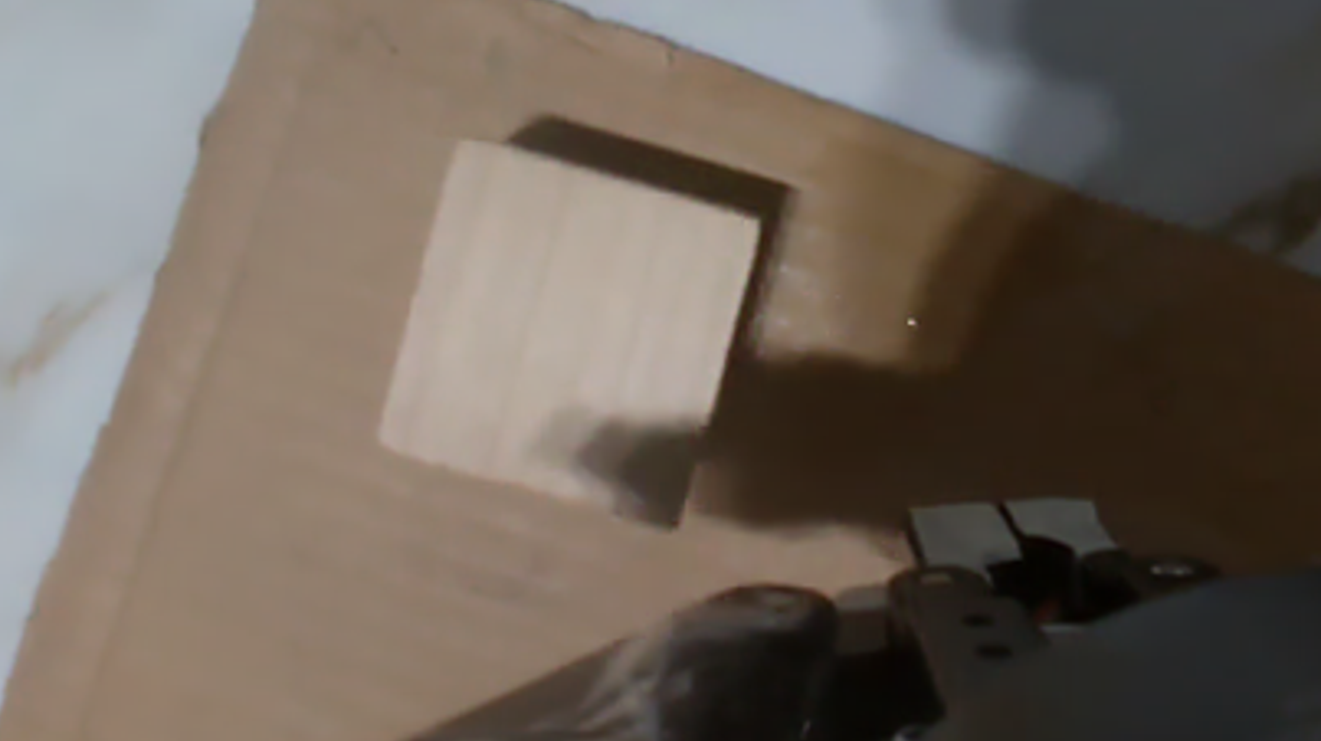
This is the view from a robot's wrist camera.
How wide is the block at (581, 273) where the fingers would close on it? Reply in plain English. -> I'd estimate 1.9 inches.
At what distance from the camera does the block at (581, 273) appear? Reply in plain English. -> Depth: 8.9 inches.
